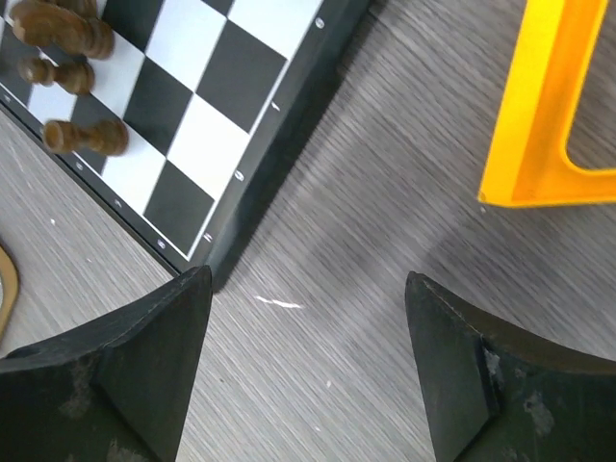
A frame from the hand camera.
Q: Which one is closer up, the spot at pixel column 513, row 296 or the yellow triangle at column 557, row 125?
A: Looks like the yellow triangle at column 557, row 125.
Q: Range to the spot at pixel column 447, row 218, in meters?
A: That's 0.149 m.
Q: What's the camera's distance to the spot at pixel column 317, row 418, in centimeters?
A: Looks like 18.9 cm.
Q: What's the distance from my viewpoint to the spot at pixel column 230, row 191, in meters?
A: It's about 0.169 m away.
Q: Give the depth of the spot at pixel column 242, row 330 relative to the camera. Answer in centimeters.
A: Somewhere near 20.0 cm.
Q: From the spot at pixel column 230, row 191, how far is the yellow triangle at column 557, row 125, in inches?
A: 4.6 in or so.
